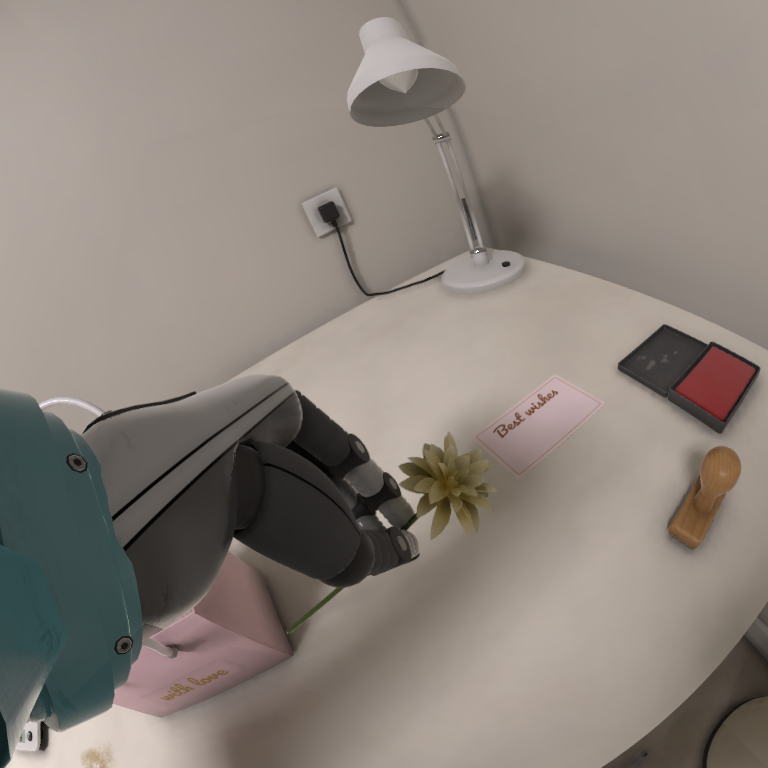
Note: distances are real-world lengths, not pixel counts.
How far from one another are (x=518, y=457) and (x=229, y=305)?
2.145ft

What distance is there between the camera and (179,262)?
62.5cm

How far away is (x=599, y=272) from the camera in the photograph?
573mm

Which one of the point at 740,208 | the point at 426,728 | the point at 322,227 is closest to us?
the point at 426,728

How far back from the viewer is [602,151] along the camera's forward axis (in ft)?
1.314

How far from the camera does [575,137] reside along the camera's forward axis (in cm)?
42.9

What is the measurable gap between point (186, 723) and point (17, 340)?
0.881 metres

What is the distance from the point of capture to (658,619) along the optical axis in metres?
0.150

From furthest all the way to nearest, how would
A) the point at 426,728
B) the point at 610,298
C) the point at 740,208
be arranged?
the point at 610,298
the point at 740,208
the point at 426,728

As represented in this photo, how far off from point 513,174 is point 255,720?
3.069 ft

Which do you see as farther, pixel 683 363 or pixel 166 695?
pixel 683 363

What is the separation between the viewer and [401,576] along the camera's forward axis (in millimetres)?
264

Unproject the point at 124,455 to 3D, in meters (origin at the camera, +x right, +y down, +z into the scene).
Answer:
(-0.047, 0.013, 0.052)

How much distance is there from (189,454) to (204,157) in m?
0.745

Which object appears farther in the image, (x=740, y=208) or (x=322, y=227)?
(x=322, y=227)

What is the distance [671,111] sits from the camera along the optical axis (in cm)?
24.9

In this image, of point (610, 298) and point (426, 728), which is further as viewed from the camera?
point (610, 298)

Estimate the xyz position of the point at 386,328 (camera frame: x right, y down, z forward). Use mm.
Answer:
(4, -98, 620)

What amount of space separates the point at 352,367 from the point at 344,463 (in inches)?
16.19

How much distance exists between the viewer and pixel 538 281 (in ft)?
1.811

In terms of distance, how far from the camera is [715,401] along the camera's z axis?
23.2 centimetres

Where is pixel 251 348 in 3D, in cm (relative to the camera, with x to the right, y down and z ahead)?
(-30.3, -8.1, 76.8)

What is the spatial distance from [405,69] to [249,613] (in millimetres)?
498
